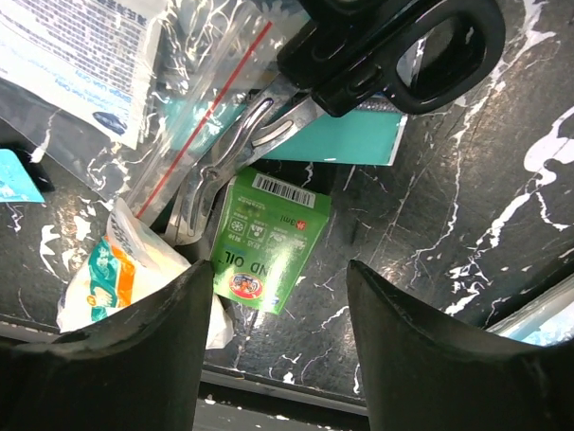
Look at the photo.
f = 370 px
- Tell me the distance from the viewpoint to the point at [461, 421]. A rough figure will do. Answer in a sentence.
- Judging by eye, the point at [461, 421] is 6cm from the camera.
- Tell me the distance from the viewpoint to the point at [206, 209]. A rough figure will do. Answer in a sentence.
- Judging by eye, the point at [206, 209] is 14cm from the camera.
- Tell me the distance from the viewpoint to the point at [545, 124]. A rough figure will do. Answer in a sentence.
- Judging by eye, the point at [545, 124] is 12cm from the camera.
- Tell me the distance from the viewpoint to the point at [81, 320]. A rough figure will do. Answer in a sentence.
- Judging by eye, the point at [81, 320] is 18cm from the camera.
- Tell me the distance from the viewpoint to the point at [363, 36]. A rough figure will do. Answer in a sentence.
- Judging by eye, the point at [363, 36] is 9cm from the camera.
- Tell me the distance from the viewpoint to the point at [180, 8]. A rough figure will do. Answer in a sentence.
- Judging by eye, the point at [180, 8] is 9cm from the camera.
- Checking: how far is the point at [147, 196] from the point at [461, 421]? A rough figure will do. Answer in a sentence.
- The Euclidean distance from the point at [147, 196] to the point at [461, 421] measures 12cm.
